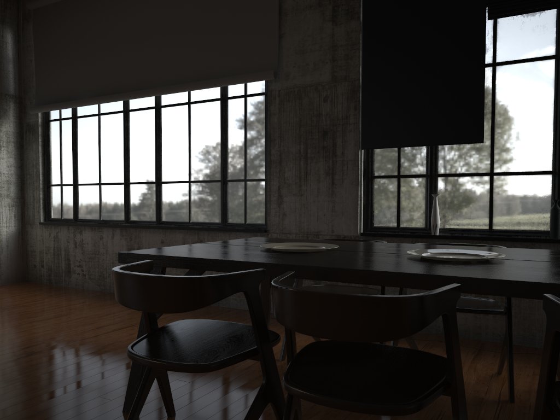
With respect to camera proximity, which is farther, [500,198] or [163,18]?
[163,18]

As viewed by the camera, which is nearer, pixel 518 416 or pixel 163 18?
pixel 518 416

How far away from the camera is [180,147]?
21.4 ft

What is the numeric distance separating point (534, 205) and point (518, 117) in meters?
0.83

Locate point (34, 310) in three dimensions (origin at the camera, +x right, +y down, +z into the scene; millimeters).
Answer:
(-2978, 1035, 5885)

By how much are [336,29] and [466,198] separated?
2.28 meters

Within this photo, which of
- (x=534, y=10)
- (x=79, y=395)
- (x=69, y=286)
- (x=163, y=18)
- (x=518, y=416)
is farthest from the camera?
(x=69, y=286)

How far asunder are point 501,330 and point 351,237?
1.71 metres

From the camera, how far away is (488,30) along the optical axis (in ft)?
15.2

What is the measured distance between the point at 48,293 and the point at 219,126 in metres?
3.51

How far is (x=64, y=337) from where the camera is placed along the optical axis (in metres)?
4.71

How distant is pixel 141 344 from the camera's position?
2498 mm

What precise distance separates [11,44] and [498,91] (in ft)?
24.0

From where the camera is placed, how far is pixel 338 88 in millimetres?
5269

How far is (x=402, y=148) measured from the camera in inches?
199

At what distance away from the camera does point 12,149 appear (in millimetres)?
7828

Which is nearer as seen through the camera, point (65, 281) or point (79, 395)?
point (79, 395)

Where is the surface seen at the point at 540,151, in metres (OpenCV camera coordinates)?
(2.39, -0.68, 4.44)

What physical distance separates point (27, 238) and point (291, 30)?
556 centimetres

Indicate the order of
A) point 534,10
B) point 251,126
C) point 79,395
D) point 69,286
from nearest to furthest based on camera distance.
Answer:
point 79,395
point 534,10
point 251,126
point 69,286

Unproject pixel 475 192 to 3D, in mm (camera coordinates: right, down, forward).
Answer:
(1906, -326, 4725)

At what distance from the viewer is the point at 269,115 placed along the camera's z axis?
18.7 feet

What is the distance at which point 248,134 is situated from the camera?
19.6ft
